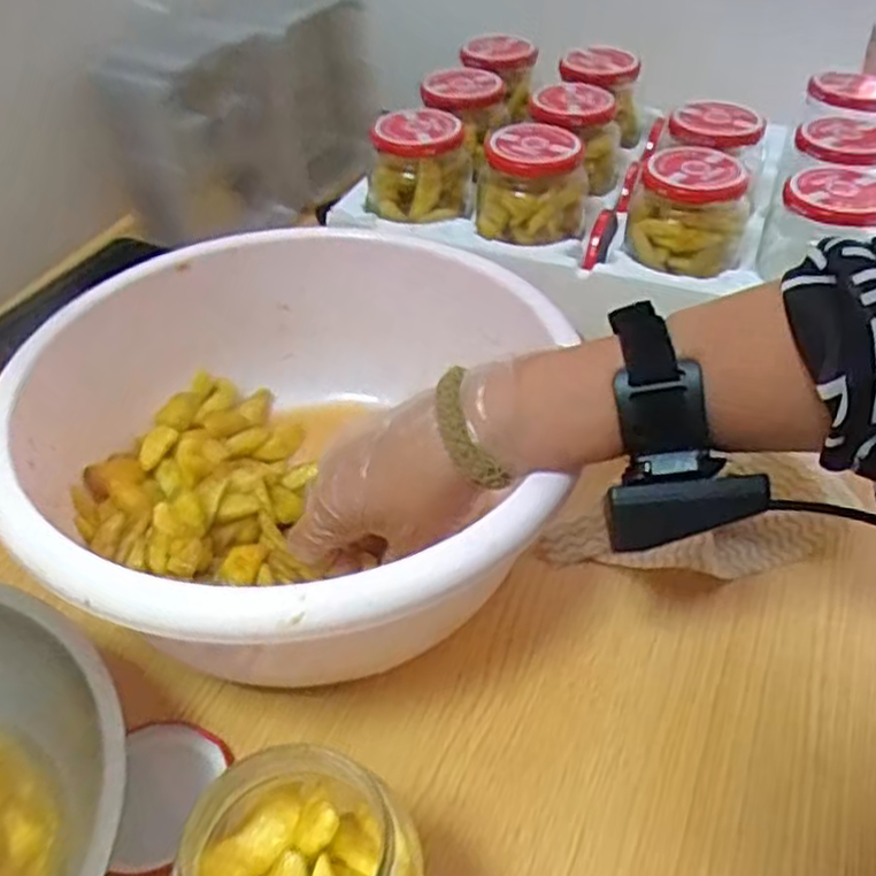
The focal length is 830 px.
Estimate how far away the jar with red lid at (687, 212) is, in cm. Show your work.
Edges: (687, 146), (687, 276)
Actual size ≈ 9.2 cm
Apparent size = 276 - 146 = 130 px
Distance from the camera = focal length × actual size / apparent size = 830 × 9.2 / 130 = 58.7 cm
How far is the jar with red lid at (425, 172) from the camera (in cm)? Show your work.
Edges: (418, 107), (418, 223)
Actual size ≈ 9.0 cm
Apparent size = 223 - 107 = 116 px
Distance from the camera = focal length × actual size / apparent size = 830 × 9.0 / 116 = 64.4 cm
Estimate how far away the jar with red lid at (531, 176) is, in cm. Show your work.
Edges: (532, 122), (532, 247)
Actual size ≈ 9.3 cm
Apparent size = 247 - 122 = 125 px
Distance from the camera = focal length × actual size / apparent size = 830 × 9.3 / 125 = 61.8 cm
